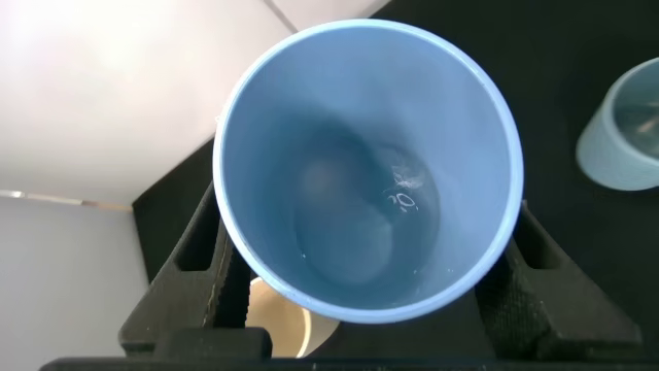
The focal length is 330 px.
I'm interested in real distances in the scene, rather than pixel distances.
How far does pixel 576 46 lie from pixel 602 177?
0.432ft

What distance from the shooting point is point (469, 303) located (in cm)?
31.2

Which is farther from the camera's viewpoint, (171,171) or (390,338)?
(171,171)

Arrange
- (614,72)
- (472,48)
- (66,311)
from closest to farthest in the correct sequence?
1. (614,72)
2. (472,48)
3. (66,311)

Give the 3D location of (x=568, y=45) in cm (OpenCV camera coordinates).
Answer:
(23.2, -13.1, 31.1)

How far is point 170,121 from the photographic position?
469 mm

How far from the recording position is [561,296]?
0.232 feet

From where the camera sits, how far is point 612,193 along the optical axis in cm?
27.7

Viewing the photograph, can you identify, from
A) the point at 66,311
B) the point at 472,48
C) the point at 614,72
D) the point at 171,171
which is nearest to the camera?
the point at 614,72

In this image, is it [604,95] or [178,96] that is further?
[178,96]

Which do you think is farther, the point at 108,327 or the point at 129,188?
the point at 129,188

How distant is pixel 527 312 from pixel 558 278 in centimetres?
1.0

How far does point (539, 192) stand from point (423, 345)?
0.181 metres

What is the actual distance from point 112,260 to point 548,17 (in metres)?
0.638

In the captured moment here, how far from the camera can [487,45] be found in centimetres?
34.3

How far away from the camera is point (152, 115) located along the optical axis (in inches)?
17.69

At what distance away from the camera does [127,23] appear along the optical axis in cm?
34.3

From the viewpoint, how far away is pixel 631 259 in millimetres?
264

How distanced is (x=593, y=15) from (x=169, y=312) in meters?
0.412

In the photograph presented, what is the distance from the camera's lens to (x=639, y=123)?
0.261 metres

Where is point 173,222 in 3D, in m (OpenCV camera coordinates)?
(-0.231, 0.058, 0.512)

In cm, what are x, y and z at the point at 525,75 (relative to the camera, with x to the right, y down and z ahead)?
(19.8, -10.6, 32.3)

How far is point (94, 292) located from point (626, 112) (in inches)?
24.74
